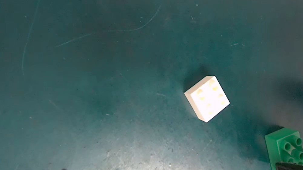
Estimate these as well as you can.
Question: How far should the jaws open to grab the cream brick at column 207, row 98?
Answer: 3.5 centimetres

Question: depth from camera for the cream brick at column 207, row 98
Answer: 19.8 centimetres

